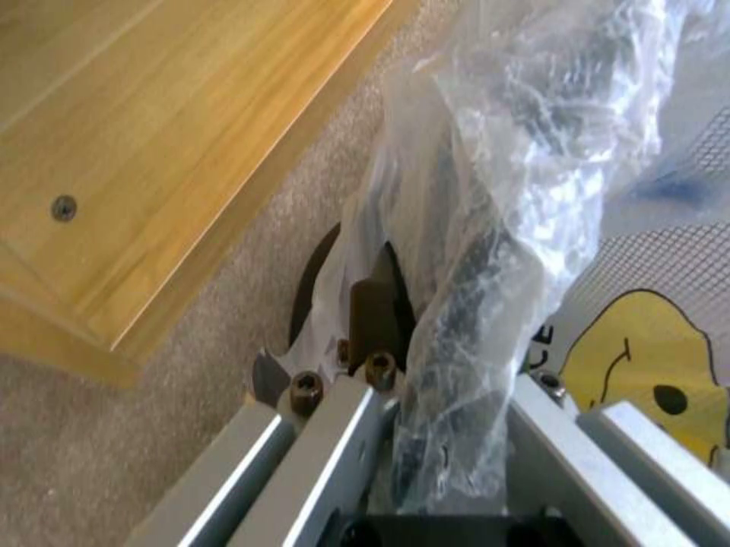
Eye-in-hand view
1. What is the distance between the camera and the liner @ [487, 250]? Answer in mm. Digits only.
87
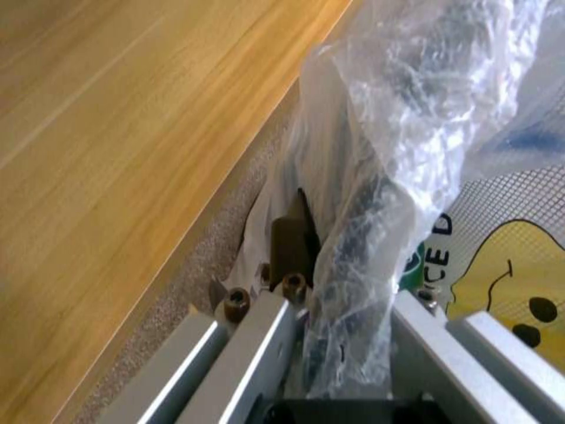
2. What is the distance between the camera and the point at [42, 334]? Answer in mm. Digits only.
198
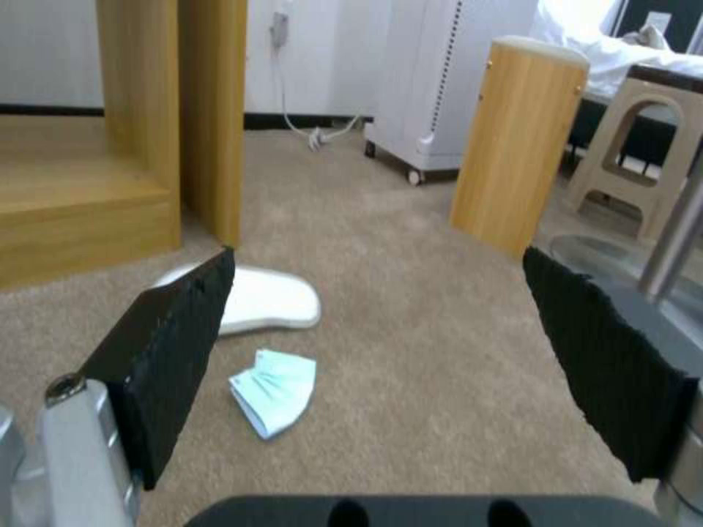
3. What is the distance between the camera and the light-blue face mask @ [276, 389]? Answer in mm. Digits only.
480
